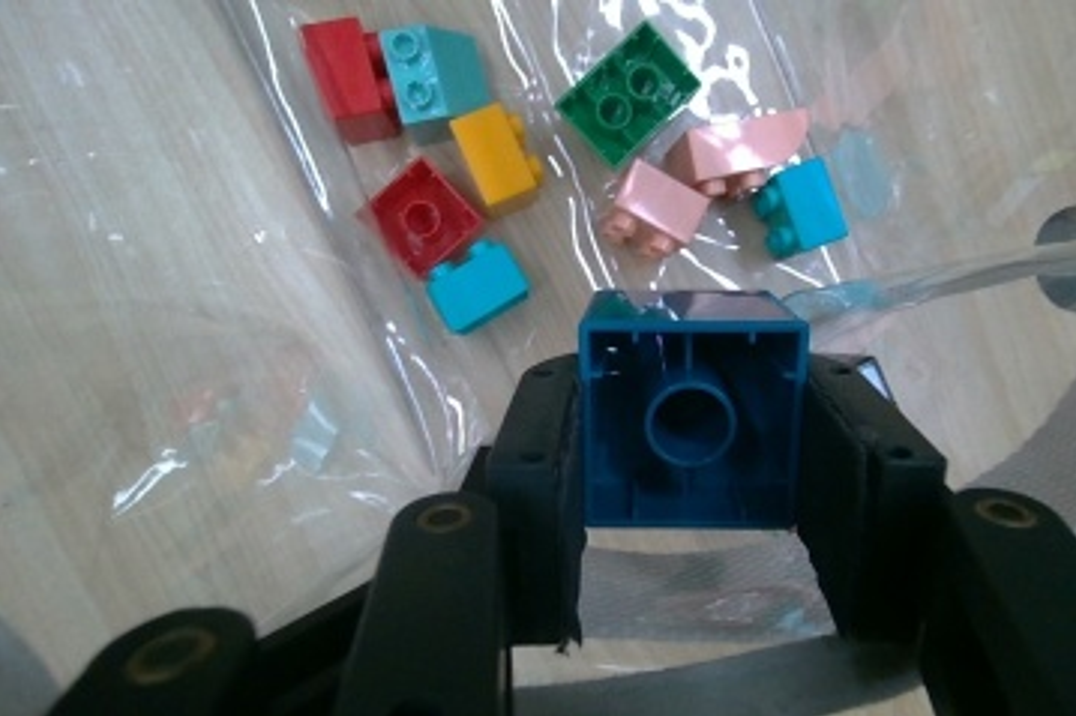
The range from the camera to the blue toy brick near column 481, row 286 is 0.228 metres.
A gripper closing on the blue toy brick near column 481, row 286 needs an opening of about 0.030 metres.
